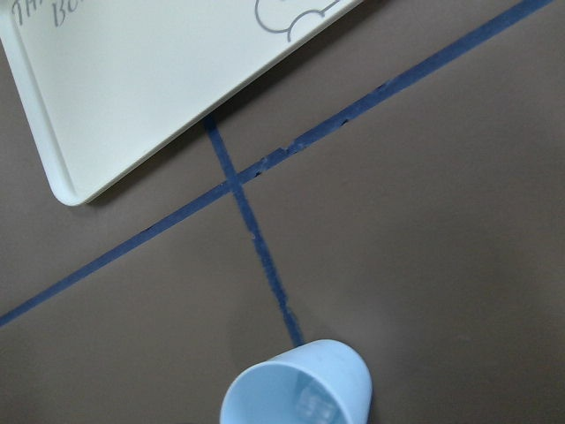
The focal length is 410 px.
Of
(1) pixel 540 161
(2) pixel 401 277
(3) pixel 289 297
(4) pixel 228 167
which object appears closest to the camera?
(1) pixel 540 161

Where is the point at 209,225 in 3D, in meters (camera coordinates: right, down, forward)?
(-0.060, 0.012, 0.330)

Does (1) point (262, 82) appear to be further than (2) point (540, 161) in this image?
Yes

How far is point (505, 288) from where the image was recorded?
24.5 centimetres

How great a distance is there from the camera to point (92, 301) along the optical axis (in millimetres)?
382

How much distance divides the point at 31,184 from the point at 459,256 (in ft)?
1.340

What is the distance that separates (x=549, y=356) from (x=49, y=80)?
47.7 cm

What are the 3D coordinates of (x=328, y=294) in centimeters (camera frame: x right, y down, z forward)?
(3.2, 5.9, 28.9)

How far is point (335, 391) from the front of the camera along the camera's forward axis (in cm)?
20.2

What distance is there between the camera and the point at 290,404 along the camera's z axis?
268mm

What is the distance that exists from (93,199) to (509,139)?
34.1 centimetres

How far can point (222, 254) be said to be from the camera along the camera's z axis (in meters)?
0.325

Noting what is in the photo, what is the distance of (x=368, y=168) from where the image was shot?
0.915 feet

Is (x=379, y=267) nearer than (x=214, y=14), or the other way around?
(x=379, y=267)

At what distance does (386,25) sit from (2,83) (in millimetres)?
411

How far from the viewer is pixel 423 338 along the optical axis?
26.3cm

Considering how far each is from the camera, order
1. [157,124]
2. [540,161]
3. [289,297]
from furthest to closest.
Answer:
[157,124], [289,297], [540,161]

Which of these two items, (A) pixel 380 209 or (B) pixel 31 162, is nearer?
(A) pixel 380 209

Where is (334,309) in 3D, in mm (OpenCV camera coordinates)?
(36, 70, 287)

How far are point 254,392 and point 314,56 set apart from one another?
23.0 centimetres

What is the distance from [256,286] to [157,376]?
0.416 ft

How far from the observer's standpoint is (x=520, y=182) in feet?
0.795

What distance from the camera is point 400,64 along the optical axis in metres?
0.271
